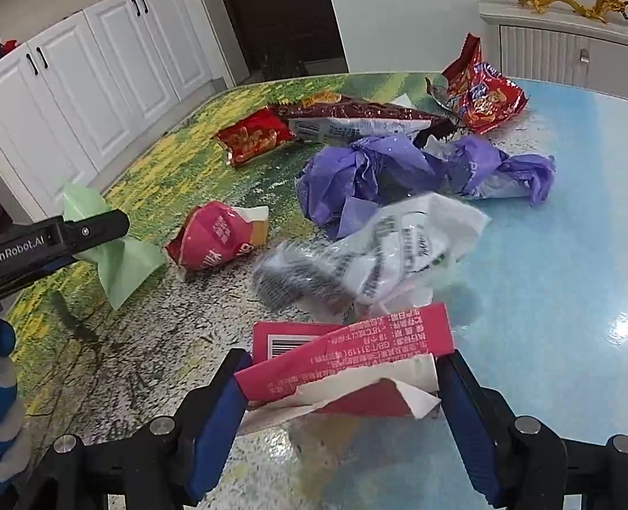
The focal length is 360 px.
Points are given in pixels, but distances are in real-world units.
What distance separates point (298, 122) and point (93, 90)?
6.064 ft

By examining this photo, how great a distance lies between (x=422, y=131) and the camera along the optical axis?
20.4cm

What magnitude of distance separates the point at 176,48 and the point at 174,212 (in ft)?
7.069

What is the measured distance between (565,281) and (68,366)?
12.21 inches

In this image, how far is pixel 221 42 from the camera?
1.982 metres

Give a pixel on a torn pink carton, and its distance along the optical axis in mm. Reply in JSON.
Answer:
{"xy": [350, 355], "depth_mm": 100}

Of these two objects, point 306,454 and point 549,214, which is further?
point 549,214

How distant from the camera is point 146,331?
199 mm

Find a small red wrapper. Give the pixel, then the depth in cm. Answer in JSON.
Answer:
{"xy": [255, 141], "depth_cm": 28.4}

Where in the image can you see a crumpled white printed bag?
(385, 245)

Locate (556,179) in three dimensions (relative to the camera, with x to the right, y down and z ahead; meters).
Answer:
(0.156, -0.051, 0.187)

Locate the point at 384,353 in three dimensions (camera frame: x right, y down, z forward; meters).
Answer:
(0.020, 0.029, 0.099)

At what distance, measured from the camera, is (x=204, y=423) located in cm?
7.5

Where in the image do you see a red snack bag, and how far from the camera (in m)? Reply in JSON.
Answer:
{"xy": [483, 95], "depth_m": 0.243}

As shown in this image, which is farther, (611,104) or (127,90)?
(127,90)

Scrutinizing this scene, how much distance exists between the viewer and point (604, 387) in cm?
10.2

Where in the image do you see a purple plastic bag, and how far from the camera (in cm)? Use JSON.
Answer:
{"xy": [408, 176], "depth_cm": 19.2}

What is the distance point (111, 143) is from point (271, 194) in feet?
5.936

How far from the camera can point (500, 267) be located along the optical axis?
159mm

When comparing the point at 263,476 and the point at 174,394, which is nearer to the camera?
the point at 263,476

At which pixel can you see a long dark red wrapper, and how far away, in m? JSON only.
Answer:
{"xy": [356, 118], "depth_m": 0.196}

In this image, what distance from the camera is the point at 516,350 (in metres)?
0.128

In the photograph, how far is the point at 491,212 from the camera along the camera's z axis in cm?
18.5
